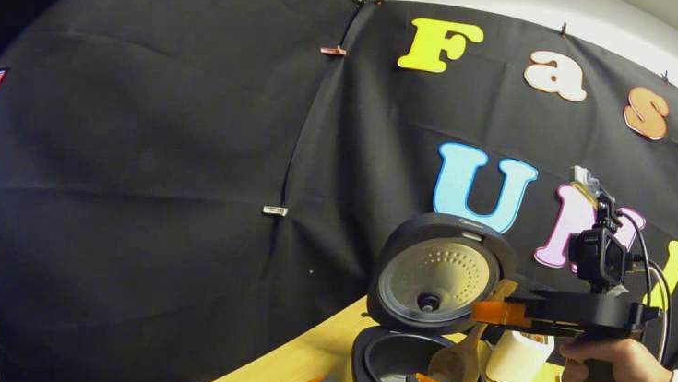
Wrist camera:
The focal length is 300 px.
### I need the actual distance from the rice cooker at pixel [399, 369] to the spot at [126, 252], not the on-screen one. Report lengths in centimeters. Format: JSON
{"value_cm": 70}

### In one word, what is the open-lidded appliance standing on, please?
Table

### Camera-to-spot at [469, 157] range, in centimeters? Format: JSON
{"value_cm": 90}

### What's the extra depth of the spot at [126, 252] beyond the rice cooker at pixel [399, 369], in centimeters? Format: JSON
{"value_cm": 16}

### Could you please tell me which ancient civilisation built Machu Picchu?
The Inca

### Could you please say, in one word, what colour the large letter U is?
Blue

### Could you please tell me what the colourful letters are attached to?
A black cloth backdrop

